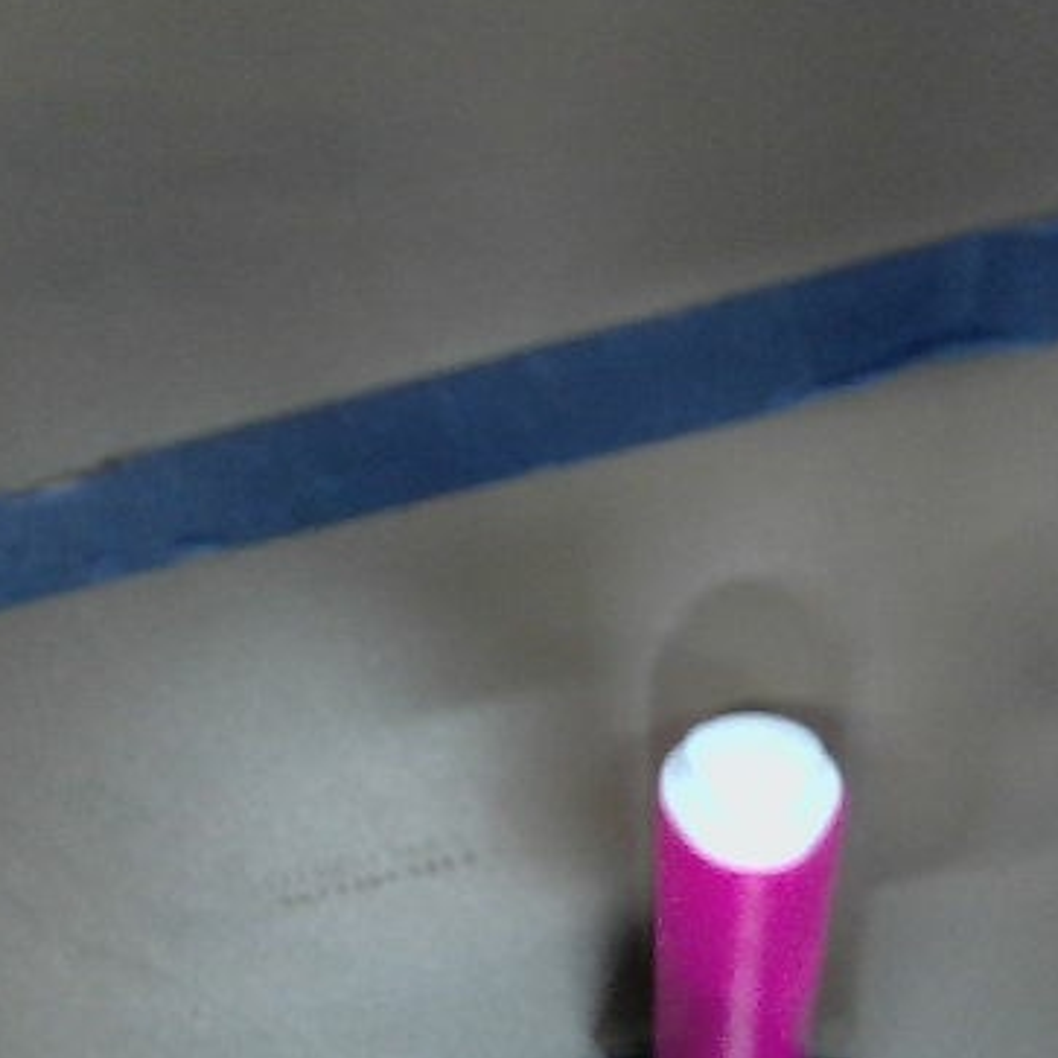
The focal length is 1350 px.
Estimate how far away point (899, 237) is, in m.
0.092
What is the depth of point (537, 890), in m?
0.134
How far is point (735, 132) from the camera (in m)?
0.087
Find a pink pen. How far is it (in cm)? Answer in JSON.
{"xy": [750, 791], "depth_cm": 11.1}
